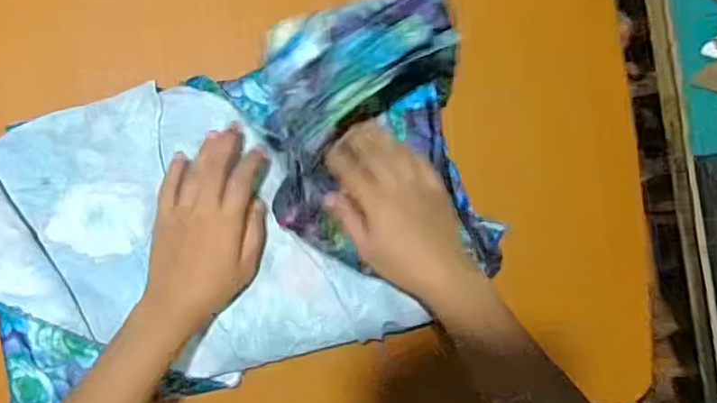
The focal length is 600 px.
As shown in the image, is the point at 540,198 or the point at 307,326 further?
the point at 540,198

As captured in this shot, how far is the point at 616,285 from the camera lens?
2.028ft

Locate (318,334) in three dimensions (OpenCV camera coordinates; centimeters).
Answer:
(-3.6, 10.9, 49.2)

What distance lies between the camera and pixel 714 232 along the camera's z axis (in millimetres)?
732

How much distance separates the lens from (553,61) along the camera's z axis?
0.612m

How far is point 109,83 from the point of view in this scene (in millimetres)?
673

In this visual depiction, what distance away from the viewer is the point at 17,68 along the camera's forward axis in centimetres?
61.1

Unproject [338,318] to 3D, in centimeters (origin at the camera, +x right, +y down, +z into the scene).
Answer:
(-2.0, 9.5, 49.2)

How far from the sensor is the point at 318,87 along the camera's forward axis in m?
0.448

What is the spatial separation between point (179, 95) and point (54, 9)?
0.241 metres

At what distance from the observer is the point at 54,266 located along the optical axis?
1.436 ft

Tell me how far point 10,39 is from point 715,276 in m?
0.806

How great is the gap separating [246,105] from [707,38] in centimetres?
52.8

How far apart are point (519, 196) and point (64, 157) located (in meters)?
0.443

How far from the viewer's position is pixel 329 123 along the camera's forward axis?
448 millimetres

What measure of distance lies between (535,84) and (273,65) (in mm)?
291

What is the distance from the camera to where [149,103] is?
1.610ft

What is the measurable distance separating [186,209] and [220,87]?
12.6 centimetres

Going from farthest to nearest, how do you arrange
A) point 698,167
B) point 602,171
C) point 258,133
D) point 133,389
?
1. point 698,167
2. point 602,171
3. point 258,133
4. point 133,389

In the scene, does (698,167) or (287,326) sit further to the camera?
(698,167)

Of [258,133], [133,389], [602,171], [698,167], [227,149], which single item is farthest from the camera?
[698,167]

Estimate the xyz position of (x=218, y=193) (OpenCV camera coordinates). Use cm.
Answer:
(-10.7, -0.6, 43.9)
